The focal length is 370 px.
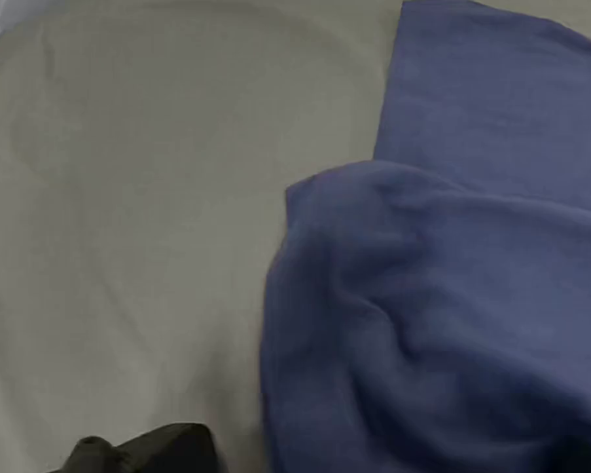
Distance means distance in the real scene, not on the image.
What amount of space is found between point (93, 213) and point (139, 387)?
0.09 m

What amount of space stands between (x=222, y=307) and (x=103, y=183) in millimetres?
108

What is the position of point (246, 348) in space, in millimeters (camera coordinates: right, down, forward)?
(-18, 38, 124)

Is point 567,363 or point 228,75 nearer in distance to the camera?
point 567,363

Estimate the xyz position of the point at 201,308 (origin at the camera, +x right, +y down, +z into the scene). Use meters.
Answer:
(-0.036, 0.026, 0.136)

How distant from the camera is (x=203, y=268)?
0.477 ft

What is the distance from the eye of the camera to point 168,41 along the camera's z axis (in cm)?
27.9

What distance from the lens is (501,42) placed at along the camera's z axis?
220mm

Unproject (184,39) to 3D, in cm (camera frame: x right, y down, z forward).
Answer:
(-9.7, -15.9, 27.5)

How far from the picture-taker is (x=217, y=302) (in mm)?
136

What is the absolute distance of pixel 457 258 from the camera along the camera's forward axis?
12.5cm

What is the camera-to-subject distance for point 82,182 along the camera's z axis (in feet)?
0.63

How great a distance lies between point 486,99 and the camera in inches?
7.22

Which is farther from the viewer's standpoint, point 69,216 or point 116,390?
point 69,216

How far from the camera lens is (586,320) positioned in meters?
0.10

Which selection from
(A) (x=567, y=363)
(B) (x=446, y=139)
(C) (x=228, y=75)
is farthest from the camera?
(C) (x=228, y=75)

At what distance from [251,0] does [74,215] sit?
260mm

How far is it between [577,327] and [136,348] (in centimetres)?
16.4

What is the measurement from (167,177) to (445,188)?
0.424 ft

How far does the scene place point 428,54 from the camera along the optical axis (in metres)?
0.21

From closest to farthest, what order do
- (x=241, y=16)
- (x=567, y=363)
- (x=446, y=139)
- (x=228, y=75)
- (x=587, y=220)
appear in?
(x=567, y=363), (x=587, y=220), (x=446, y=139), (x=228, y=75), (x=241, y=16)

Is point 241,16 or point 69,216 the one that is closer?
point 69,216

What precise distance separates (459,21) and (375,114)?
0.14m
